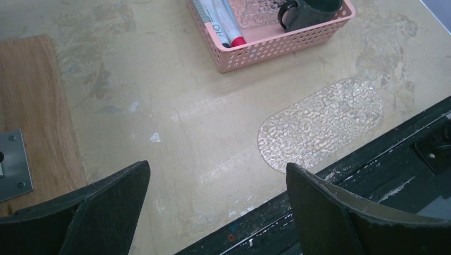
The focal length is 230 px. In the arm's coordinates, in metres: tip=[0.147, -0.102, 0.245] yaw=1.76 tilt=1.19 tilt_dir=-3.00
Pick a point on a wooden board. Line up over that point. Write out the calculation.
Wooden board: pixel (35, 112)
Where the gripper would land: (204, 193)
Offset right in the image ≈ -0.277 m
Offset up in the image ≈ 0.118 m
Image right, in the arm's axes = (cos(yaw), sin(yaw)) = (cos(1.76), sin(1.76)) = (-0.188, 0.982)
Image up, in the arm's axes = (-sin(yaw), cos(yaw)) = (-0.982, -0.188)
Move = offset right * image right + offset up * image up = -0.277 * (-0.188, 0.982) + 0.118 * (-0.982, -0.188) = (-0.064, -0.294) m
Target = tip + move = (0.147, -0.102) + (-0.064, -0.294) = (0.083, -0.396) m
Length of the move = sqrt((-0.064)^2 + (-0.294)^2) = 0.301 m
Lined up to begin with (within 0.02 m)? 0.301 >= 0.02, so no
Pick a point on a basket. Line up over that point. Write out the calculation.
Basket: pixel (273, 42)
Where the gripper would land: (204, 193)
Offset right in the image ≈ 0.108 m
Offset up in the image ≈ 0.258 m
Image right, in the arm's axes = (cos(yaw), sin(yaw)) = (cos(1.76), sin(1.76)) = (-0.188, 0.982)
Image up, in the arm's axes = (-sin(yaw), cos(yaw)) = (-0.982, -0.188)
Move = offset right * image right + offset up * image up = 0.108 * (-0.188, 0.982) + 0.258 * (-0.982, -0.188) = (-0.274, 0.058) m
Target = tip + move = (0.147, -0.102) + (-0.274, 0.058) = (-0.127, -0.044) m
Length of the move = sqrt((-0.274)^2 + 0.058^2) = 0.280 m
Lined up to begin with (within 0.02 m)? 0.280 >= 0.02, so no
